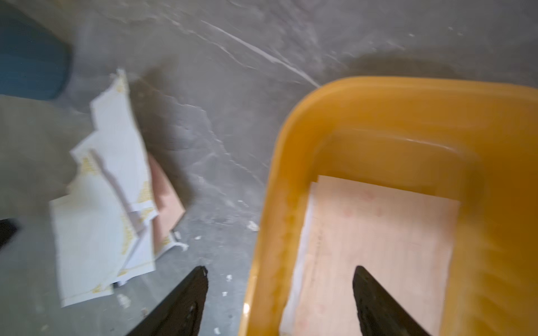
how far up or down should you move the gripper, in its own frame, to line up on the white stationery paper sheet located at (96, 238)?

11.8 centimetres down

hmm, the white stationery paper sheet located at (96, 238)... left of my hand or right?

left

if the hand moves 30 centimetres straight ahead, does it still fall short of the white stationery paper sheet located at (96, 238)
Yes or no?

no

